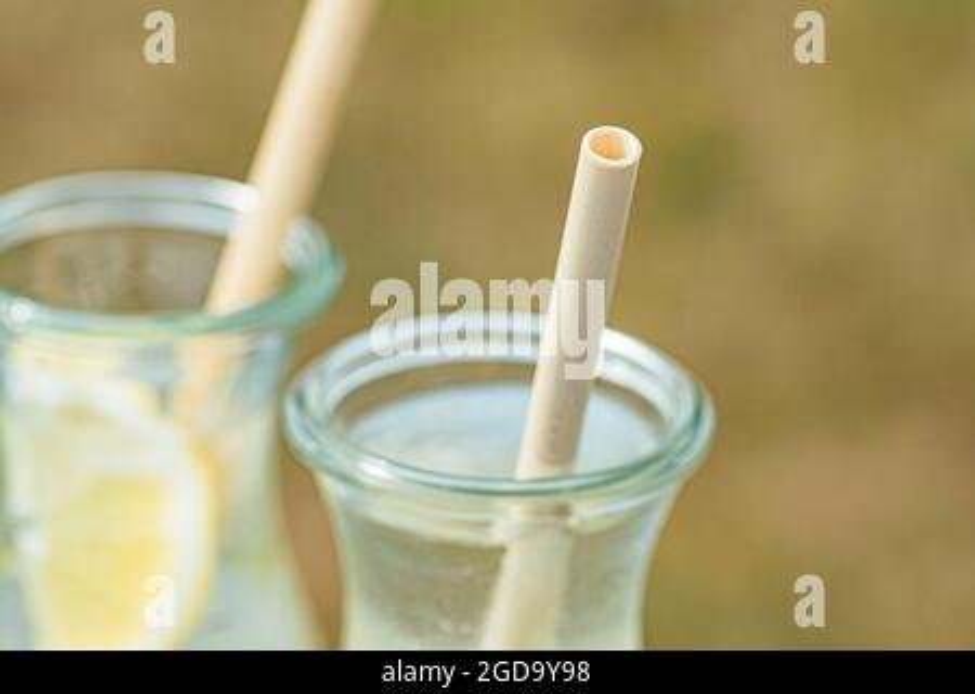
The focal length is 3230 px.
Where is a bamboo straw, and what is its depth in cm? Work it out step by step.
Position in the image: (562, 393)
Edges: (514, 645), (609, 129)
Size in the image = √((609 − 514)² + (645 − 129)²) = 525 px
Actual size ≈ 8.2 cm
Distance from the camera = focal length × actual size / size in the image = 3230 × 8.2 / 525 = 50.4 cm
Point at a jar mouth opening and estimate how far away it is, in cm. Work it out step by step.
Position in the image: (508, 326)
Edges: (287, 404), (711, 421)
Size in the image = √((711 − 287)² + (421 − 404)²) = 424 px
Actual size ≈ 7.2 cm
Distance from the camera = focal length × actual size / size in the image = 3230 × 7.2 / 424 = 54.8 cm
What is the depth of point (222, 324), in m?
0.572
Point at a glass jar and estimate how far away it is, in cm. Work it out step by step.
Position in the image: (464, 489)
Edges: (300, 454), (672, 493)
Size in the image = √((672 − 300)² + (493 − 454)²) = 374 px
Actual size ≈ 6.3 cm
Distance from the camera = focal length × actual size / size in the image = 3230 × 6.3 / 374 = 54.4 cm
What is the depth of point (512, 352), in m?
0.563
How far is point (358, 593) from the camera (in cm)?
55.5
